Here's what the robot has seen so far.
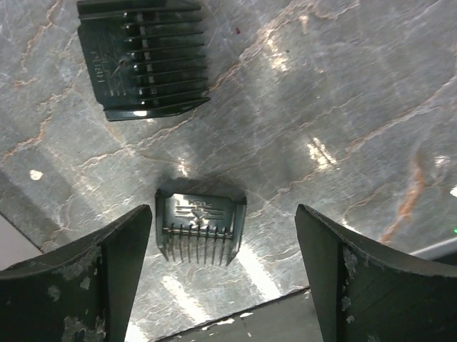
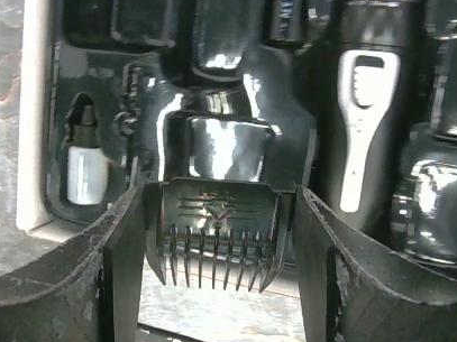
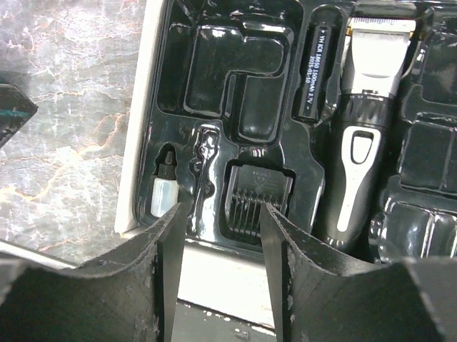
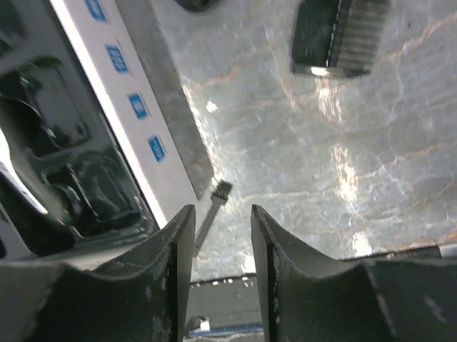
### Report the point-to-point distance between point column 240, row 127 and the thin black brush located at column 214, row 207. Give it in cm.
7.1

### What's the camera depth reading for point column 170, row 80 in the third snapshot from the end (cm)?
21.6

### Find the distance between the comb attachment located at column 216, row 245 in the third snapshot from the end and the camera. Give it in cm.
14.3

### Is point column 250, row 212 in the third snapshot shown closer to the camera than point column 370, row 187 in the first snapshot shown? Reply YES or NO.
NO

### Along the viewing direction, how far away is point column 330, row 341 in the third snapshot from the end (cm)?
7.1

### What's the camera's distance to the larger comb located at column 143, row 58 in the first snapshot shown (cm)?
11.7

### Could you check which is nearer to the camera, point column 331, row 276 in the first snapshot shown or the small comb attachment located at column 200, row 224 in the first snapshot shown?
point column 331, row 276 in the first snapshot shown

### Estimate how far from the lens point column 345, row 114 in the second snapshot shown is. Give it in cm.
19.7

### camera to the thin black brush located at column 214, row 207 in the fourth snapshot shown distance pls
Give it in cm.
23.1

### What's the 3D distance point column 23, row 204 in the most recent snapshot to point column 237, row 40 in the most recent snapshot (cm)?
19.1

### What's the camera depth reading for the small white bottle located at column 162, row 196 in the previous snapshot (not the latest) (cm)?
22.4

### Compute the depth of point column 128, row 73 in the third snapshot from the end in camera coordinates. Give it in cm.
21.8

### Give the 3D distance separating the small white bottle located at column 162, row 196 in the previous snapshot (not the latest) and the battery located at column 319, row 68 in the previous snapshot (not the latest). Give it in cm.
15.1

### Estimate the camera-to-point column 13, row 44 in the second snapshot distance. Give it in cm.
29.4

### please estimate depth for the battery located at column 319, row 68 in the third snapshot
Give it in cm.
19.6

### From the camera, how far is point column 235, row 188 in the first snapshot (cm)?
15.6

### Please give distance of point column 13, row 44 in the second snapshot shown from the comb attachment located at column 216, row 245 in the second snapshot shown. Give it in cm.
23.6

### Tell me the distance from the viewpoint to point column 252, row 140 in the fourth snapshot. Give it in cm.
20.6

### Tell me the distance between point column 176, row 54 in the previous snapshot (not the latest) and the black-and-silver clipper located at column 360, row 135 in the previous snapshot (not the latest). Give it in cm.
15.8

